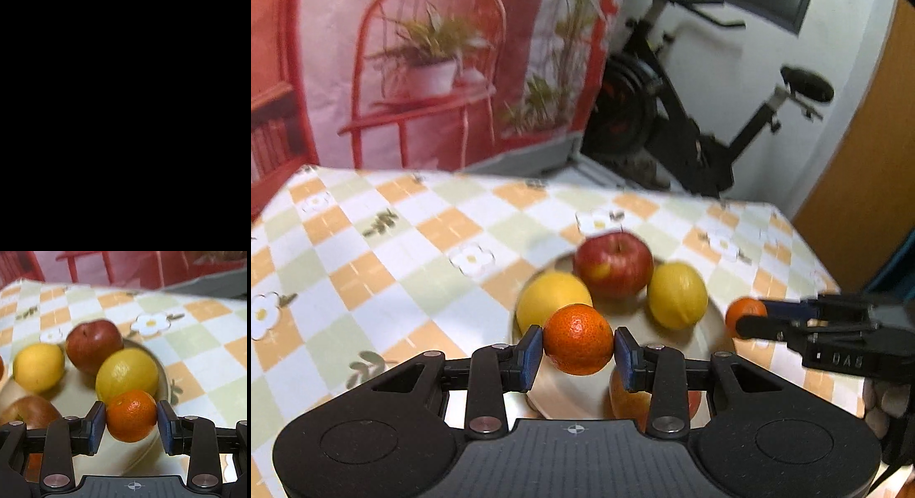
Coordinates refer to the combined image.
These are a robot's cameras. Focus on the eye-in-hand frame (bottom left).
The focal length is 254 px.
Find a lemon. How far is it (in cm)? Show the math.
Position in the image: (126, 376)
Opposite edges: (95, 383), (157, 367)
Apparent size = sqrt((157 - 95)**2 + (383 - 367)**2) = 64 px
Actual size ~ 5.7 cm
Depth = focal length * actual size / apparent size = 254 * 5.7 / 64 = 22.6 cm
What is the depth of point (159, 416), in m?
0.129
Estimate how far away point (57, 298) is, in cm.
48.2
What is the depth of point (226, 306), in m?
0.351
